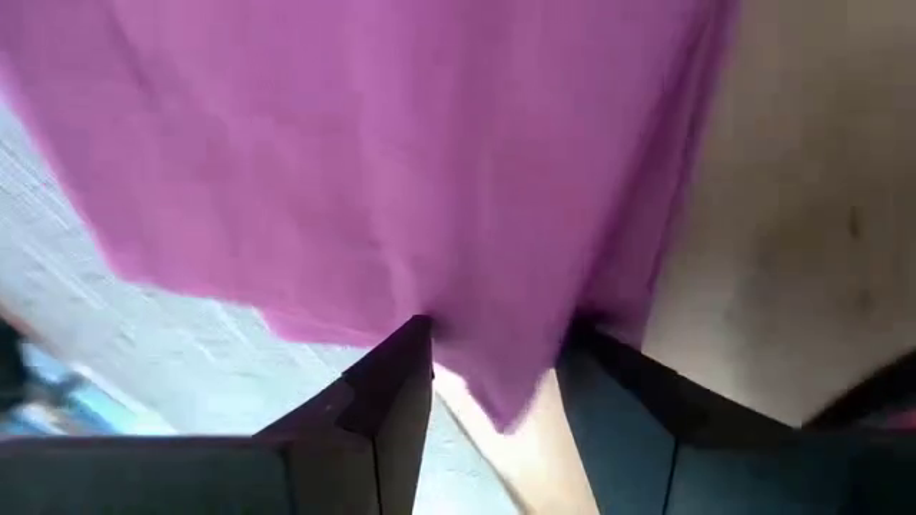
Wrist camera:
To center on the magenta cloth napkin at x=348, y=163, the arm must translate left.
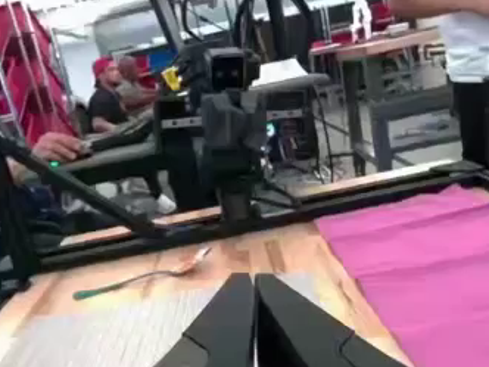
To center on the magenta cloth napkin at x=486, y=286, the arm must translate right.
